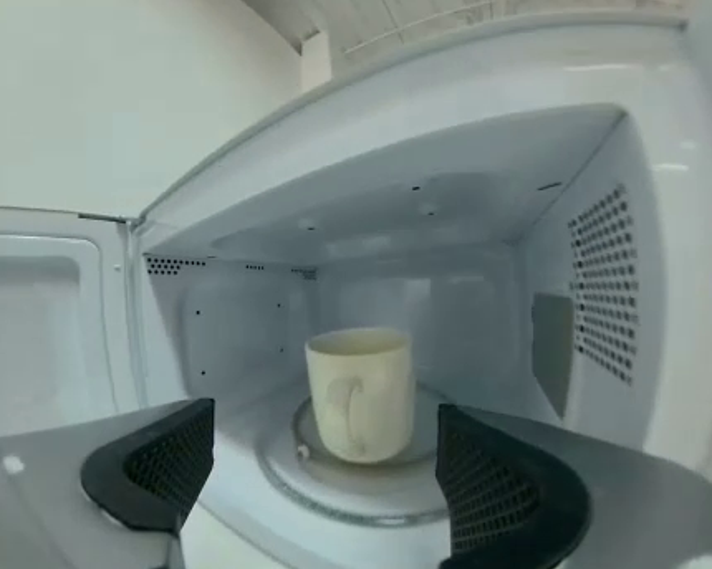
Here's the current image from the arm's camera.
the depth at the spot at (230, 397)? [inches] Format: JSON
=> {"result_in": 8.7}
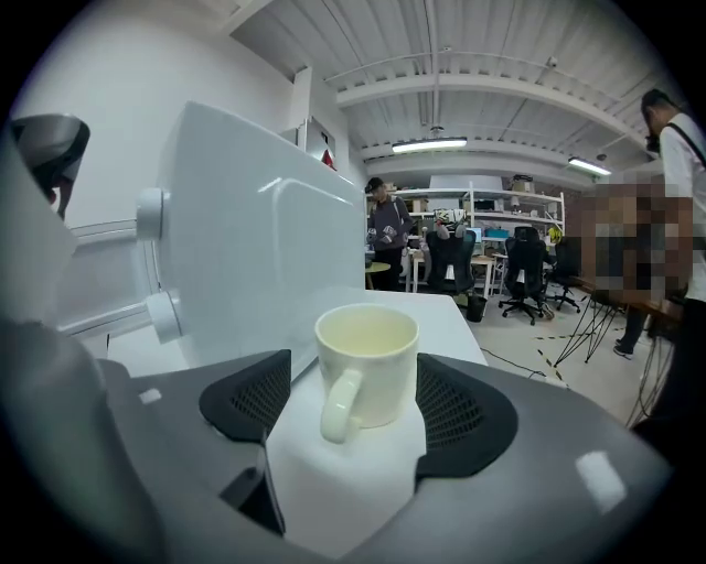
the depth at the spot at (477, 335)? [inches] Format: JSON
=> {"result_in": 54.4}
